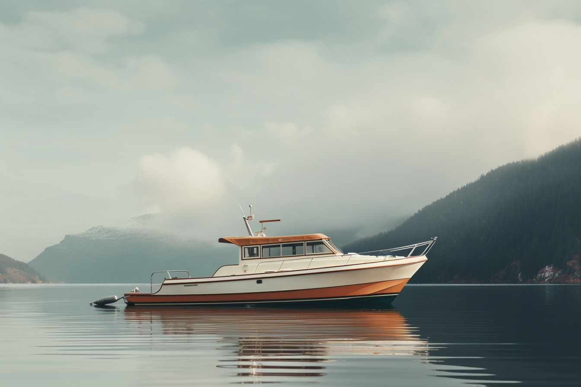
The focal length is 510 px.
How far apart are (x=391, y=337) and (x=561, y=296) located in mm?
49690

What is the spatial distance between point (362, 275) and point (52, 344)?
18.8 meters

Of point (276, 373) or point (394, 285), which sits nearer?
point (276, 373)

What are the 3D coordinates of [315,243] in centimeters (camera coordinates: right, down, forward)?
(156, 317, 3203)

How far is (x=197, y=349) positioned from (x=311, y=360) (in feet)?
12.8

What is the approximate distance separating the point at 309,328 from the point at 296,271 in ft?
36.3

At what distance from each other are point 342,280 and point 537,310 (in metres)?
12.5

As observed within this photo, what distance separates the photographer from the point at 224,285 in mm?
31938

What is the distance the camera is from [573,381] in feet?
33.2

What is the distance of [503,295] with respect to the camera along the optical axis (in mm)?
60469

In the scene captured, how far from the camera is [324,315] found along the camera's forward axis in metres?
25.3

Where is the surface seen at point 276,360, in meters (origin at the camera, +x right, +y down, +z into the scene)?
(-0.32, 3.99, 12.12)

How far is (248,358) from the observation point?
1266 centimetres

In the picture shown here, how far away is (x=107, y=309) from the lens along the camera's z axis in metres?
35.2

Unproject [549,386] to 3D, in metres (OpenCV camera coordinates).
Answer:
(4.92, 3.68, 9.68)

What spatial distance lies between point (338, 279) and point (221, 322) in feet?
32.4

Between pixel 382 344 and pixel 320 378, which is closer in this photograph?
pixel 320 378

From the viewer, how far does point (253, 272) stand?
31875 mm

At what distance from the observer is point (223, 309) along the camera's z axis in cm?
3095

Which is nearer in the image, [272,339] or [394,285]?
[272,339]

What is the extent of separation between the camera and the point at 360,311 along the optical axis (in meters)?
28.9

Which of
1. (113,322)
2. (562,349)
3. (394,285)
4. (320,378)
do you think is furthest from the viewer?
(394,285)

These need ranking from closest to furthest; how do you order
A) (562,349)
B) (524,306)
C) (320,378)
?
(320,378) < (562,349) < (524,306)
